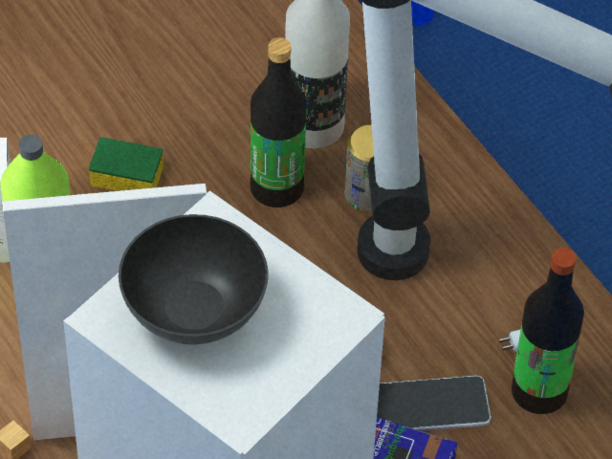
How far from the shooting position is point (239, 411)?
8.440 feet

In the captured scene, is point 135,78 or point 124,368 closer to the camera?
point 124,368

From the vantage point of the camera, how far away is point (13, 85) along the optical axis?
11.445 ft

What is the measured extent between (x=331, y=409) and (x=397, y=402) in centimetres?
49.8

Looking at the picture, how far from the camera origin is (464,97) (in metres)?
4.30

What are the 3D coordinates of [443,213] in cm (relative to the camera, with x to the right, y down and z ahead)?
(19.3, -2.2, 336.5)

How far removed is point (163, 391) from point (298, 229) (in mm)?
792

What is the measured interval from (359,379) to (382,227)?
53.9 centimetres

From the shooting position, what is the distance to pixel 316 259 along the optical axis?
3.31 meters

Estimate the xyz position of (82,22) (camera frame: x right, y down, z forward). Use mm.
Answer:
(-332, -308, 3564)

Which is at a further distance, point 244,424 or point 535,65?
point 535,65

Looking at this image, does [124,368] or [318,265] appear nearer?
[124,368]

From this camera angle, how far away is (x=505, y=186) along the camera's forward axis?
3.40 meters

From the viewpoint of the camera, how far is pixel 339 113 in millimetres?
3395

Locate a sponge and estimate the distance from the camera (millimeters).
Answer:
[125, 165], 3353 millimeters

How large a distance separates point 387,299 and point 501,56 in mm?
1180

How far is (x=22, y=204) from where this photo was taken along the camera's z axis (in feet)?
8.97

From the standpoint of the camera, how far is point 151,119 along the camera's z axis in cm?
345.6
